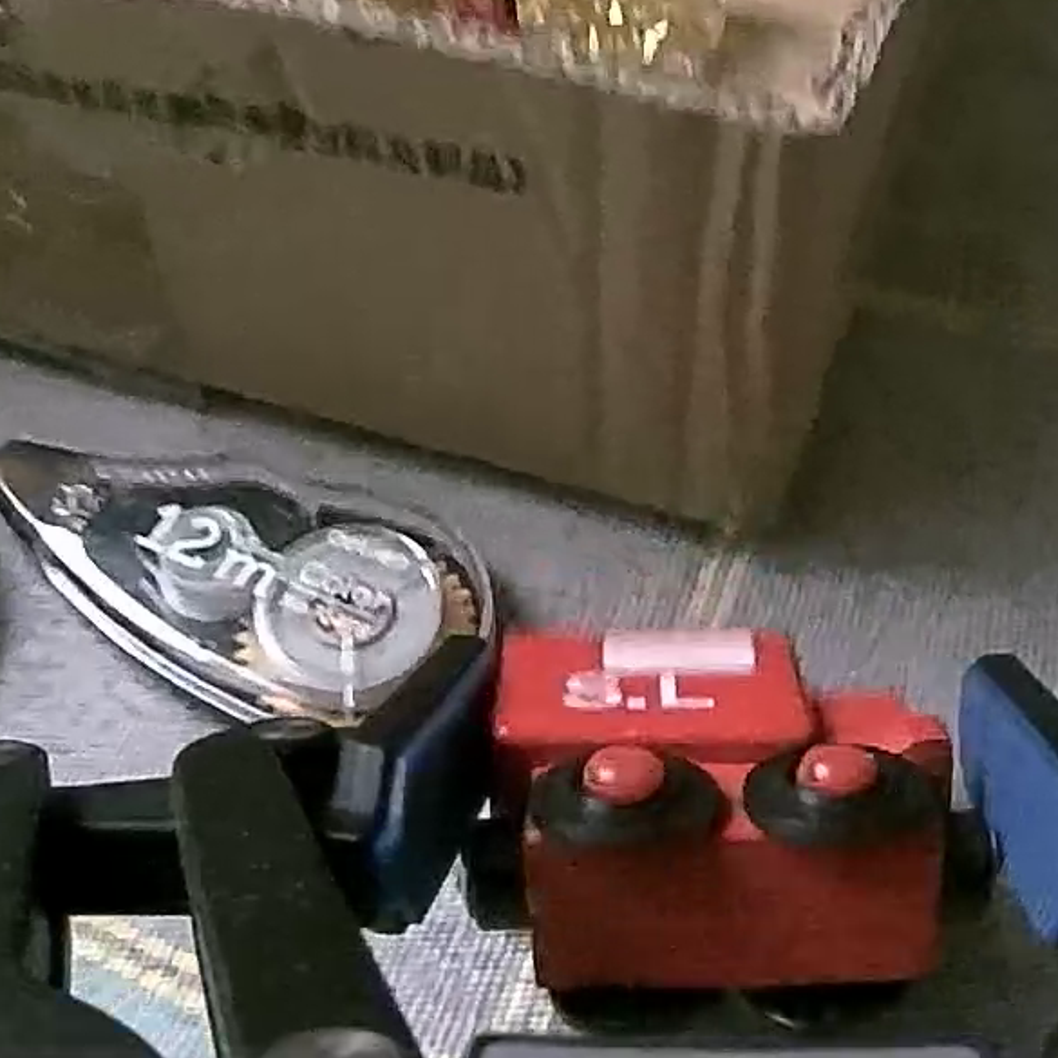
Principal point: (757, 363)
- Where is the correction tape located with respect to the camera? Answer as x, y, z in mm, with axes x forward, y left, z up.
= (181, 67, -28)
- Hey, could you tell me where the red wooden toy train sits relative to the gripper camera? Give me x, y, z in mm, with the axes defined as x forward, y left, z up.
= (114, 0, -45)
